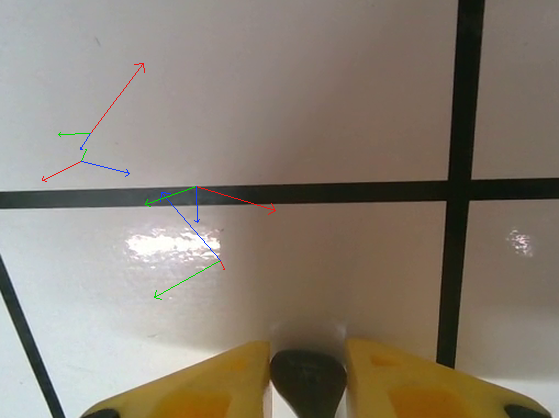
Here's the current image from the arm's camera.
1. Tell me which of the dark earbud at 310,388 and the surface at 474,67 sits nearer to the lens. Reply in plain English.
Going with the surface at 474,67.
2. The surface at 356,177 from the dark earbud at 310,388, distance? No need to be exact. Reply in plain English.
Approximately 0.05 m.
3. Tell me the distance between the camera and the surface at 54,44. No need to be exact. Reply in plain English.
0.08 m.
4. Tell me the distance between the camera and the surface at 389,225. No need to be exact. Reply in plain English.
Depth: 0.08 m.
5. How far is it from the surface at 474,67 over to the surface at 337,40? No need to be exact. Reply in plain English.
Roughly 0.02 m in a straight line.
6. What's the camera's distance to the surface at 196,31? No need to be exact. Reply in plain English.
Looks like 0.07 m.
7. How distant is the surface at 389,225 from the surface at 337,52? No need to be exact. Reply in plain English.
They're about 0.03 m apart.
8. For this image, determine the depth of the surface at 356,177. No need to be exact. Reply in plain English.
The camera is 0.08 m from the surface at 356,177.
